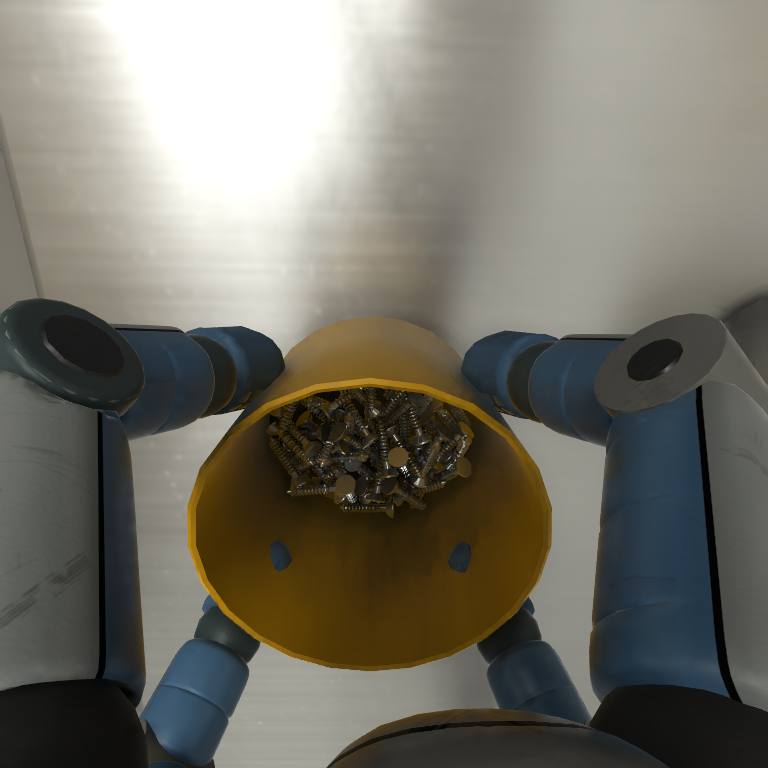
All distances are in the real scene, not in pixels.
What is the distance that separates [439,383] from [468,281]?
0.334 feet

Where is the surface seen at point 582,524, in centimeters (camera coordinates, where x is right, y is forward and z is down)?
(10.0, 25.3, 7.1)

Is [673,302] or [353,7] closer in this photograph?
[353,7]

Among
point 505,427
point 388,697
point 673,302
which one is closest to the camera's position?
point 505,427

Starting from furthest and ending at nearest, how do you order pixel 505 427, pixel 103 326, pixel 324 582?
pixel 324 582 > pixel 505 427 > pixel 103 326

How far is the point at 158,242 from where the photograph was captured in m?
0.20

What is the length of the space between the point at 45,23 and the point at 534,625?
247mm

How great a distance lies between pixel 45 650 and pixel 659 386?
8.0 centimetres

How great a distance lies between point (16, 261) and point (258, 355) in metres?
0.24

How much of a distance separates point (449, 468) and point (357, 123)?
0.13m

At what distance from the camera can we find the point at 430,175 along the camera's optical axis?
18.8 cm

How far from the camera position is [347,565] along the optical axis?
0.17 metres

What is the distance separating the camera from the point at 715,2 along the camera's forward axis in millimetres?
168

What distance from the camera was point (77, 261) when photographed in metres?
0.20

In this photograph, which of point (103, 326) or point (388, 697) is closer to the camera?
point (103, 326)

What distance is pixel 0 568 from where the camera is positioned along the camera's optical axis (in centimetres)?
4.8

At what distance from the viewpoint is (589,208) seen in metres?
0.19

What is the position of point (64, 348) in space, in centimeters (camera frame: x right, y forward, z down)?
(-4.6, 7.2, -0.5)

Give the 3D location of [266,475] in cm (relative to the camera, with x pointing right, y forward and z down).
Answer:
(-4.1, 17.5, 3.2)

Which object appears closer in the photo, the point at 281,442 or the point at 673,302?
the point at 281,442

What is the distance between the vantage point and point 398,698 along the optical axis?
302 mm

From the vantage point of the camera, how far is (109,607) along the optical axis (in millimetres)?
52
